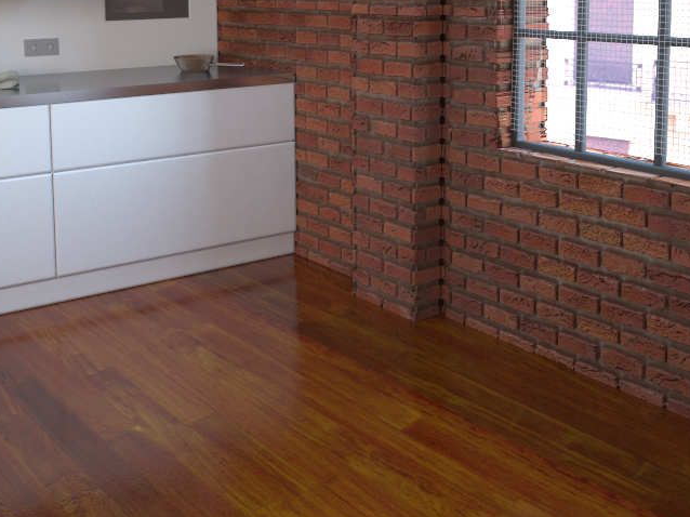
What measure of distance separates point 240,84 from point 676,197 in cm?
202

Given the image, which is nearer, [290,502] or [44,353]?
[290,502]

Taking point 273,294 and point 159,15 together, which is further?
point 159,15

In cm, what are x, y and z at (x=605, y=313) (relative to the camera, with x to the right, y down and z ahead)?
(83, 17, 317)

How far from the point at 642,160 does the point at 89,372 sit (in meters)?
1.98

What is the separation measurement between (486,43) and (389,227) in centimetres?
83

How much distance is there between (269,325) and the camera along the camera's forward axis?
3.71 m

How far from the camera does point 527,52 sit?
3.40 metres

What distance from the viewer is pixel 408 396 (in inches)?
123

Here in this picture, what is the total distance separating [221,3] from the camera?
15.6ft

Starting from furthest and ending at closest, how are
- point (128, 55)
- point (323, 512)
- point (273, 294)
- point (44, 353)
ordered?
point (128, 55) > point (273, 294) > point (44, 353) > point (323, 512)

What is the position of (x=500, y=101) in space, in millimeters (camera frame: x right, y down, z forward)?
(553, -554, 3367)

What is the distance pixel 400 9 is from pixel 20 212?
1.68m

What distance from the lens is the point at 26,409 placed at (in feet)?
9.91

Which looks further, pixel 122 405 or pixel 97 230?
pixel 97 230

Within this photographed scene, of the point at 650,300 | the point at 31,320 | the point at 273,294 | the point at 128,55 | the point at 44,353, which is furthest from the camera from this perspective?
the point at 128,55

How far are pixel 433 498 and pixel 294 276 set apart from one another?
1.82 meters

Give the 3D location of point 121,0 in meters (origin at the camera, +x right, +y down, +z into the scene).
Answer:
(-1.09, -1.24, 4.47)

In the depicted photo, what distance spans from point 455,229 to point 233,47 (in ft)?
5.68

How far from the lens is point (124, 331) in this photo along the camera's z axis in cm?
364

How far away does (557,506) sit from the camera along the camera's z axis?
2550 millimetres

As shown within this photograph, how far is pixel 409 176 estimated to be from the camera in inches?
142

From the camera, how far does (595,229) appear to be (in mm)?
3136
